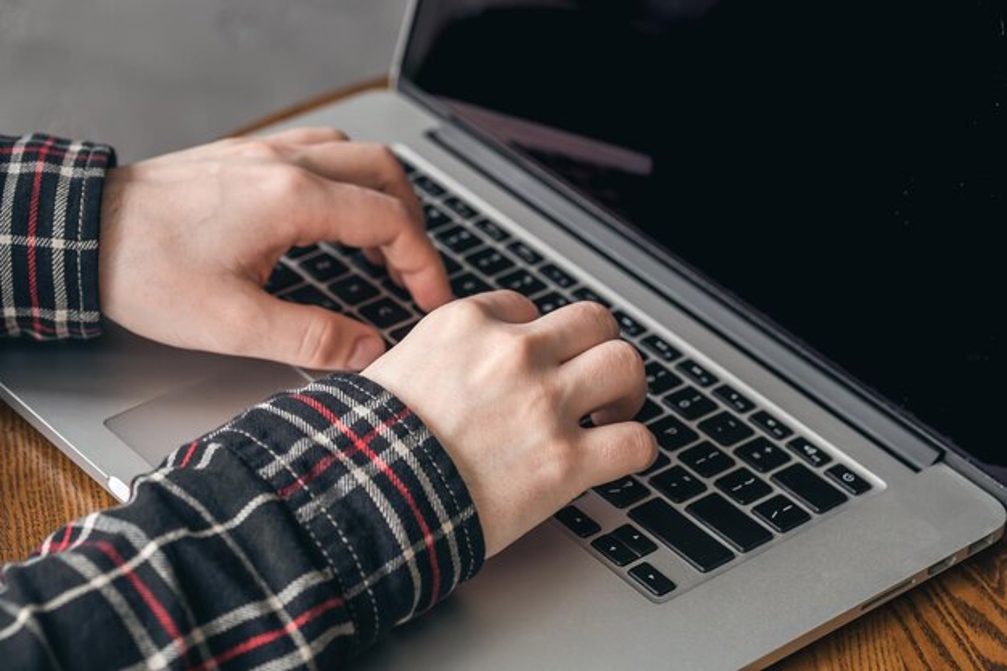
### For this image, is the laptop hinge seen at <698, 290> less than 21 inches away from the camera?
Nope.

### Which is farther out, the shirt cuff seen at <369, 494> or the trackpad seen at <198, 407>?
The trackpad.

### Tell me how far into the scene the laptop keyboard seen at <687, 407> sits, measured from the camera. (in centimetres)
About 74.9 centimetres.

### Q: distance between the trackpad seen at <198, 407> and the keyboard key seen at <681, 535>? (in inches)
About 6.9 inches.

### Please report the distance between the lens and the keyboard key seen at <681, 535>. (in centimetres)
About 69.0 centimetres.

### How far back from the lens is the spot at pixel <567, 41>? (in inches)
About 33.0 inches.

